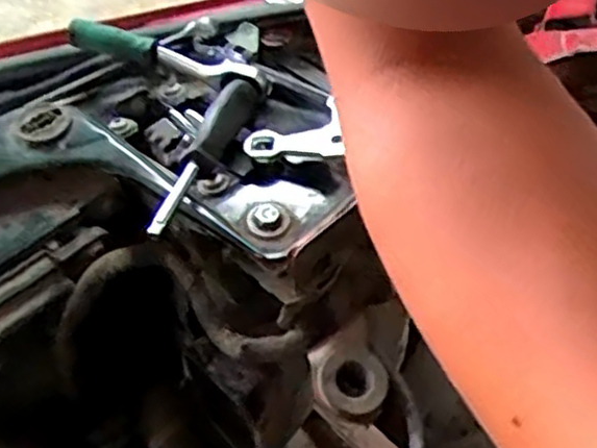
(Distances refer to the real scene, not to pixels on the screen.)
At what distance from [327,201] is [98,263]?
14.7 centimetres

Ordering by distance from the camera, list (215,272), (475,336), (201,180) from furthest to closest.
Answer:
1. (215,272)
2. (201,180)
3. (475,336)

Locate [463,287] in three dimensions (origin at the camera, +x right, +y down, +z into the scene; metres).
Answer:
(0.050, 0.019, 0.229)

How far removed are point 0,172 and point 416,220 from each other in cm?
30.1

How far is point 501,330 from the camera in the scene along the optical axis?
220 millimetres

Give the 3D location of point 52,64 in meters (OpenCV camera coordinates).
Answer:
(-0.168, -0.109, 0.505)

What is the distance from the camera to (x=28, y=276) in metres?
0.443

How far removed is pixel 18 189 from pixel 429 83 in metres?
0.294

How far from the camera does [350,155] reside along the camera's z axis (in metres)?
0.272

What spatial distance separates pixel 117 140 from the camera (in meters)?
0.461

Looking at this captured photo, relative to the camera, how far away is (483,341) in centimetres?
22.5

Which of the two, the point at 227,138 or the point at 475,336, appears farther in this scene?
the point at 227,138

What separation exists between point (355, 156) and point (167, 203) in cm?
16.8

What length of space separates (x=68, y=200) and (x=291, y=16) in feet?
0.748

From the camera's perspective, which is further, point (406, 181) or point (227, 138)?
point (227, 138)

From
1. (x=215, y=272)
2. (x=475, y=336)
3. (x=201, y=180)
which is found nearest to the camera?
(x=475, y=336)

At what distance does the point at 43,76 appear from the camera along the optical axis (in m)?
0.503

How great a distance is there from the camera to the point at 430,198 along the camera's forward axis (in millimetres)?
237

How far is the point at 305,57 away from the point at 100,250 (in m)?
0.228

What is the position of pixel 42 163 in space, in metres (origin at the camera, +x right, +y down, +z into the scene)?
(-0.156, -0.037, 0.451)

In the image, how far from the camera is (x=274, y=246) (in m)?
0.418

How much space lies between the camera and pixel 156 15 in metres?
0.527

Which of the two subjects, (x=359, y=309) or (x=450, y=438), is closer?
(x=359, y=309)
